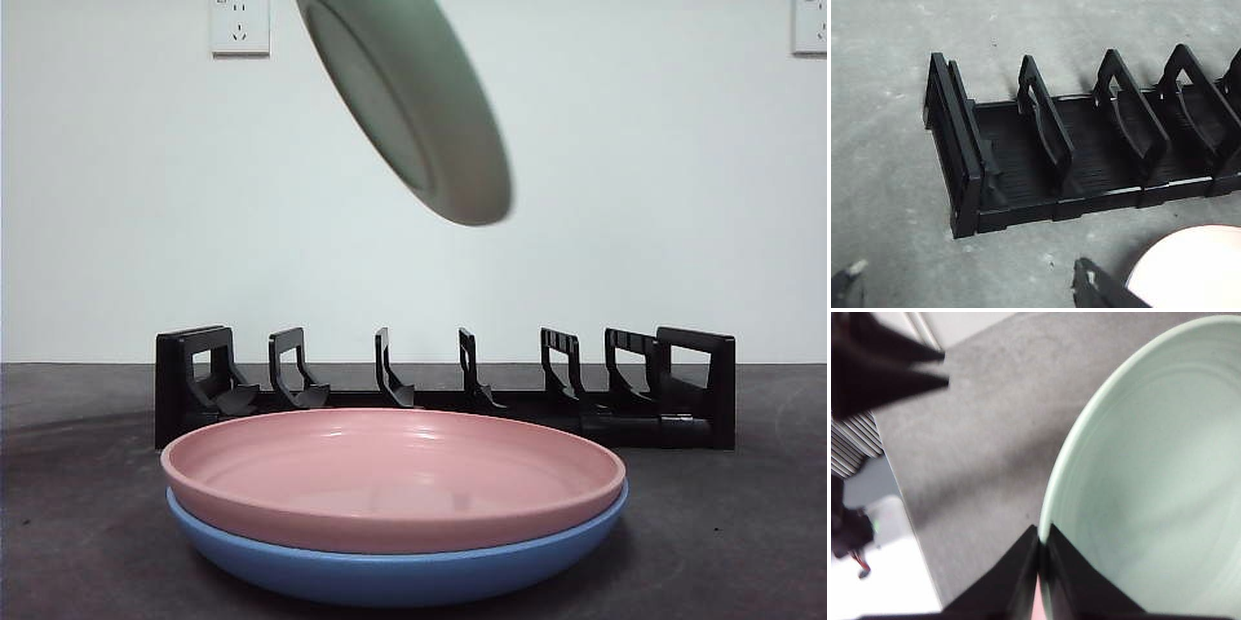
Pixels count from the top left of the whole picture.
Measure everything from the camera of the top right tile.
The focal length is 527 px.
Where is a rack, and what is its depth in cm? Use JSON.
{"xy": [1114, 144], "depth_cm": 45.6}
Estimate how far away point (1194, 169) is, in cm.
44.8
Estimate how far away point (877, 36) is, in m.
0.52
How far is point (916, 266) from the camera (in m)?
0.38
